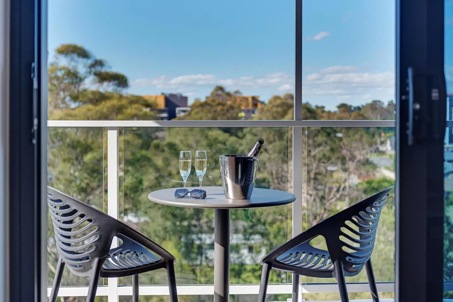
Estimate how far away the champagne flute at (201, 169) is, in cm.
187.8
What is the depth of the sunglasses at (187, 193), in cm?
172.4
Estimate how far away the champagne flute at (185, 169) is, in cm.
189.2
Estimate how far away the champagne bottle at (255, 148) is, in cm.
175.9
